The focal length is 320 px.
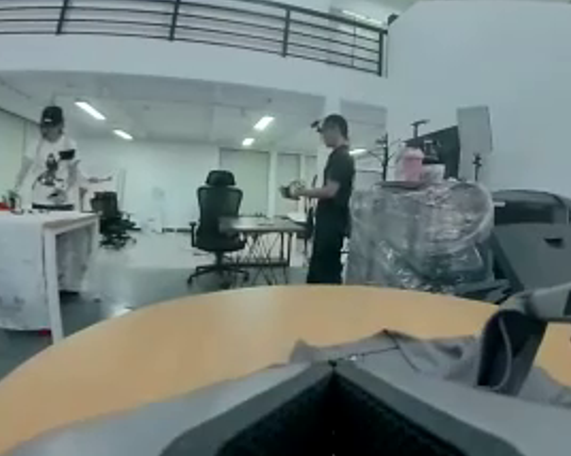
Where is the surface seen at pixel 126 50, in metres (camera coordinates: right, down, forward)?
(-2.034, -2.169, 3.532)

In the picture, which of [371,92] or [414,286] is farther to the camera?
[371,92]

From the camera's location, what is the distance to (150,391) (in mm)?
382

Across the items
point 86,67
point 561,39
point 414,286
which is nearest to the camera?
point 414,286

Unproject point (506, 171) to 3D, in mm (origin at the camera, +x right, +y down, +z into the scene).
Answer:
(1868, -463, 2334)

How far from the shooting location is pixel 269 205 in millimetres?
8211

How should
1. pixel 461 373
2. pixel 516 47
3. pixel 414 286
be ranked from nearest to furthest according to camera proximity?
pixel 461 373, pixel 414 286, pixel 516 47

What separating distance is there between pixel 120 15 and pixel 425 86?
402.2 centimetres

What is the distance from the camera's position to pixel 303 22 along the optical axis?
399.9 cm

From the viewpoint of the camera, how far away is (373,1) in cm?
545.5

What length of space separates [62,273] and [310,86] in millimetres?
3573

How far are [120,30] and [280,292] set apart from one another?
4.429m

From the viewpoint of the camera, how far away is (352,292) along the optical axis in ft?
2.709

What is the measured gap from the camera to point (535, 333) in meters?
0.232

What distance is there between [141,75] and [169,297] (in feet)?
8.868

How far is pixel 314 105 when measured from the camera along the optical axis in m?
4.542

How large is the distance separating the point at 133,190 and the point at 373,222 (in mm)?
7104

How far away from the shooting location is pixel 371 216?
1.531 m

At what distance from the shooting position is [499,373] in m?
0.236

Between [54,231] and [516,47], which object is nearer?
[54,231]

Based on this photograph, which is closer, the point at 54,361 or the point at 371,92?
the point at 54,361

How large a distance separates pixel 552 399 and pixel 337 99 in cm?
438.9

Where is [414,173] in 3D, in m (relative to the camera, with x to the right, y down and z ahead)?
(0.612, -0.257, 1.439)
